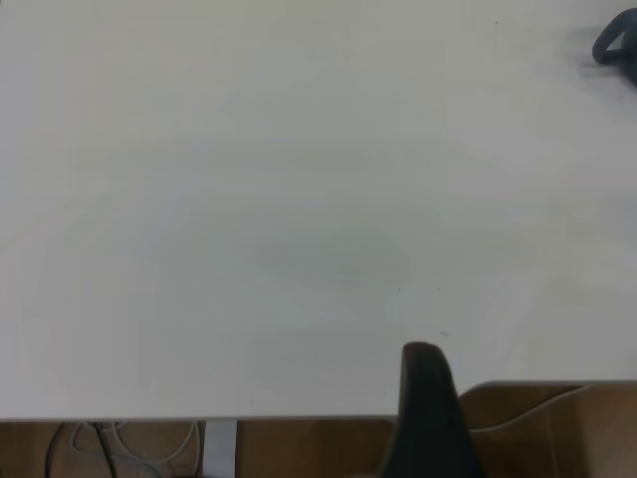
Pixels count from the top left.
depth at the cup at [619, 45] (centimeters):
58.3
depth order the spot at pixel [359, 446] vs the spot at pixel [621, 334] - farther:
spot at pixel [359, 446]
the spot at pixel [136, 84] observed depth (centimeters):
57.4
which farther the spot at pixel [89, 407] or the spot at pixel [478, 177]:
spot at pixel [478, 177]
